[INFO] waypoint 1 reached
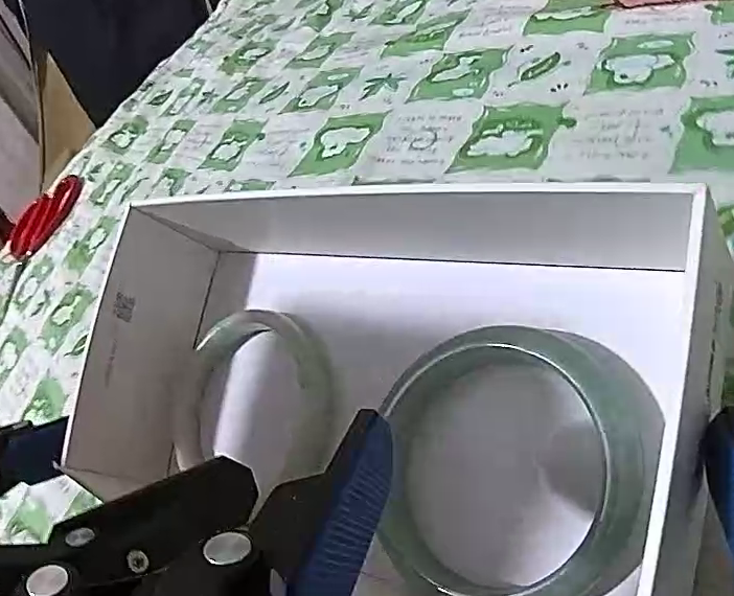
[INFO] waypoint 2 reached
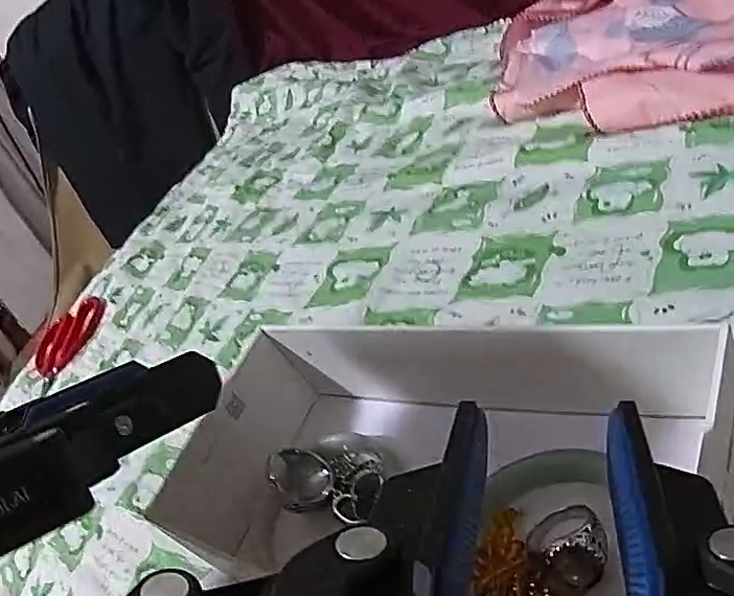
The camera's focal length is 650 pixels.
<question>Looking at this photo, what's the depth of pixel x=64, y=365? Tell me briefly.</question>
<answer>About 485 mm.</answer>
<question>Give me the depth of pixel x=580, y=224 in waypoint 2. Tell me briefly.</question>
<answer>281 mm, roughly.</answer>
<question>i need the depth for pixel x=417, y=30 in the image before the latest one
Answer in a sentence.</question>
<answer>It's about 367 mm away.</answer>
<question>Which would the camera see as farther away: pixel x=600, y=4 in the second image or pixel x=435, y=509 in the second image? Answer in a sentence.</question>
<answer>That would be pixel x=600, y=4 in the second image.</answer>
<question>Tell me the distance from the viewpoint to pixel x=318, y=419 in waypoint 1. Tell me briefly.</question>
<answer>Roughly 183 mm.</answer>
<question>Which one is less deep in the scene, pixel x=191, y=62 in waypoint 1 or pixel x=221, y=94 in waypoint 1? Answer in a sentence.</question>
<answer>Pixel x=221, y=94 in waypoint 1 sits closer.</answer>
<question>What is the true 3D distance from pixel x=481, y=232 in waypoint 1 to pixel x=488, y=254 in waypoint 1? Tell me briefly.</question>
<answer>Estimated: 10 mm.</answer>
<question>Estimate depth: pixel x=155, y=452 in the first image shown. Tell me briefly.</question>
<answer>Looks like 213 mm.</answer>
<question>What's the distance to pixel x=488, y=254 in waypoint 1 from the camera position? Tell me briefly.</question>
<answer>Close to 162 mm.</answer>
